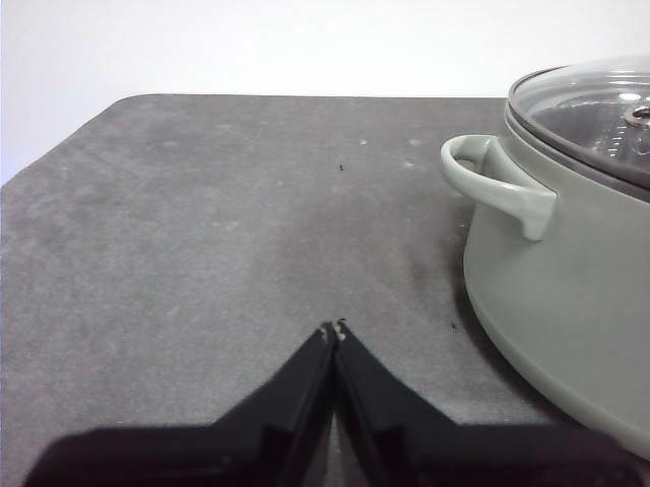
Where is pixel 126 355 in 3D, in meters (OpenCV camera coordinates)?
(-0.124, 0.067, 0.278)

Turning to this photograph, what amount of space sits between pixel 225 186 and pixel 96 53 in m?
0.422

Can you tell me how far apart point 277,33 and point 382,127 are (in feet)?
0.751

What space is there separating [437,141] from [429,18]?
0.751ft

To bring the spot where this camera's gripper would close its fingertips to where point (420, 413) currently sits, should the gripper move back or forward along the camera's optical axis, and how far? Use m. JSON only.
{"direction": "back", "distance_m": 0.051}

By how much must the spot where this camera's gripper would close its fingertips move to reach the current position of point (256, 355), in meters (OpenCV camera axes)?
(-0.046, 0.041, 0.146)

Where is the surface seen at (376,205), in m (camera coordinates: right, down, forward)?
(0.041, -0.037, 0.436)

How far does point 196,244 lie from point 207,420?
0.173m

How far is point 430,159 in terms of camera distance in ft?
1.730

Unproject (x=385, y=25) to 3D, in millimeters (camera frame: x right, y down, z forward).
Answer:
(78, -323, 684)

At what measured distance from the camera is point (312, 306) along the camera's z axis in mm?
316

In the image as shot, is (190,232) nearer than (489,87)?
Yes

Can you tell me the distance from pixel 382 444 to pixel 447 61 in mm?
734

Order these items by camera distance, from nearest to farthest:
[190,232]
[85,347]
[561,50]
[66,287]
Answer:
[85,347]
[66,287]
[190,232]
[561,50]

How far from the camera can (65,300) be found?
1.049 ft

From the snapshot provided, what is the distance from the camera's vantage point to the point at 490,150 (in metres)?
0.247

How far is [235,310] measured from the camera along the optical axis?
312 millimetres

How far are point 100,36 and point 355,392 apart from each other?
2.574 ft

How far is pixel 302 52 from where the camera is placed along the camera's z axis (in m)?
0.706

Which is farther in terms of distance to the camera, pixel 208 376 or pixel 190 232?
pixel 190 232

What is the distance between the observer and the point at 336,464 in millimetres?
225

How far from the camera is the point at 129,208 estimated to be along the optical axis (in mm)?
430

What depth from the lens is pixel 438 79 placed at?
727 millimetres

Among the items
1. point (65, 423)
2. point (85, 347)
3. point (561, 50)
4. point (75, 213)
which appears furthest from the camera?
point (561, 50)

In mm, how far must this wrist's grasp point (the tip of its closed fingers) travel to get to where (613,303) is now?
124

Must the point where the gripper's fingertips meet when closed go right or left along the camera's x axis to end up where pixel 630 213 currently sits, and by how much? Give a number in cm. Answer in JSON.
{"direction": "right", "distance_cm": 11.0}

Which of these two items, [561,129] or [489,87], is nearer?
[561,129]
